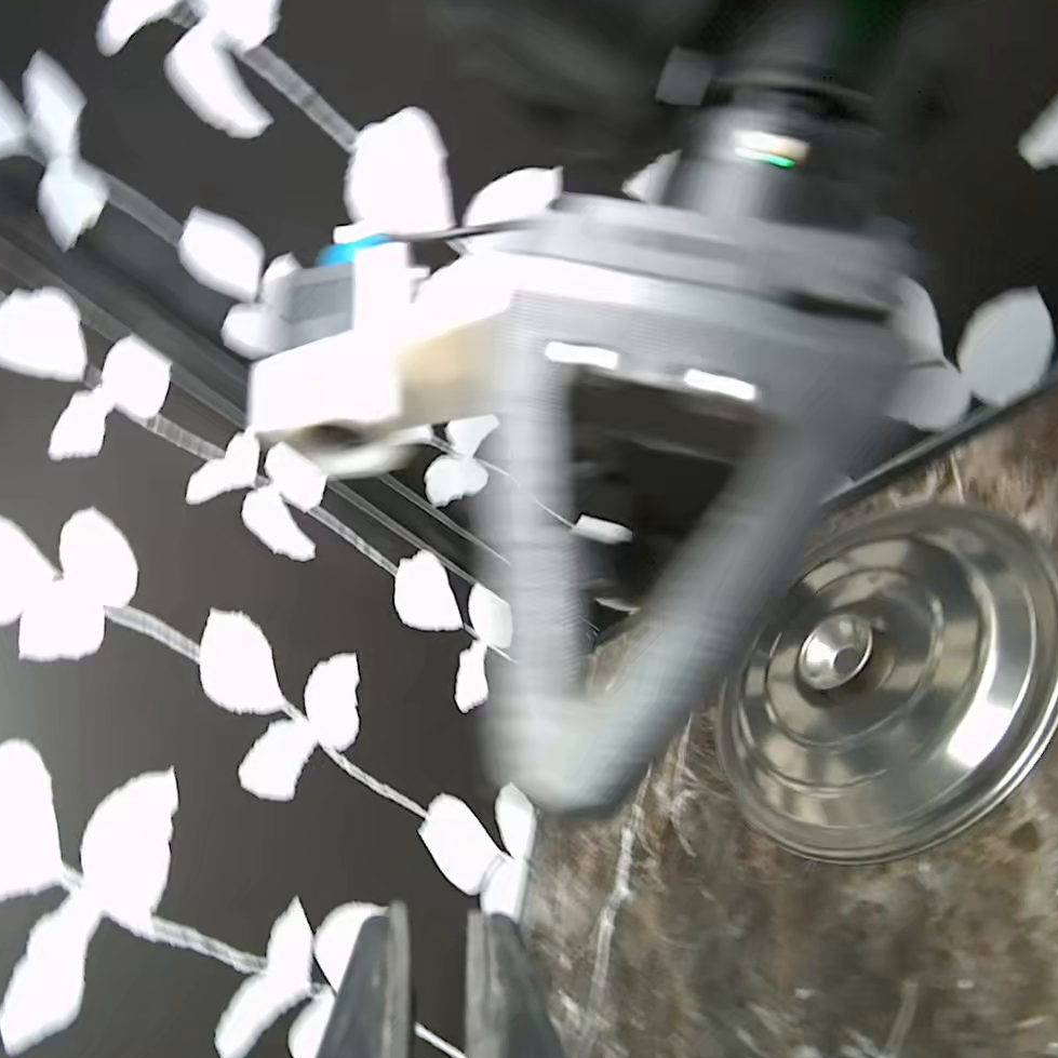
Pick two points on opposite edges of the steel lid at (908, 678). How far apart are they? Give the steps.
True size ≈ 25.3 cm
Edge pixels: (800, 852), (1007, 520)
Size in the image = √((1007 − 800)² + (852 − 520)²) = 391 px
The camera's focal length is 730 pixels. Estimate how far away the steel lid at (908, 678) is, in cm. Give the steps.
Depth = focal length × true size / size in the image = 730 × 25.3 / 391 = 47.2 cm
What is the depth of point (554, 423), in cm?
11.7
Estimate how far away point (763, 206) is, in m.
0.155
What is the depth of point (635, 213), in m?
0.132
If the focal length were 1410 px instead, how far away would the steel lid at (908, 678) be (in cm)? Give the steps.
Depth = focal length × true size / size in the image = 1410 × 25.3 / 391 = 91.2 cm
